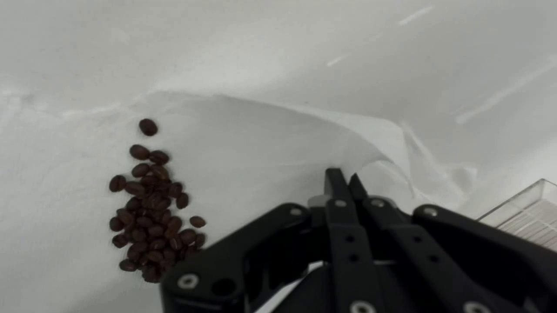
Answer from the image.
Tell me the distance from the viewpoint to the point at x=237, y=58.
It's roughly 18.0 centimeters from the lens.
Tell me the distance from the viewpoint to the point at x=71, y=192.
It's roughly 18.0 centimeters from the lens.
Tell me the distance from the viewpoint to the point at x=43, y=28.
It's roughly 14.3 centimeters from the lens.
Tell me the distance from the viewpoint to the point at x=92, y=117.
It's roughly 16.6 centimeters from the lens.
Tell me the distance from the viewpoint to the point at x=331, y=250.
It's roughly 9.2 centimeters from the lens.
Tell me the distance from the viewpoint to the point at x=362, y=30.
It's roughly 20.2 centimeters from the lens.
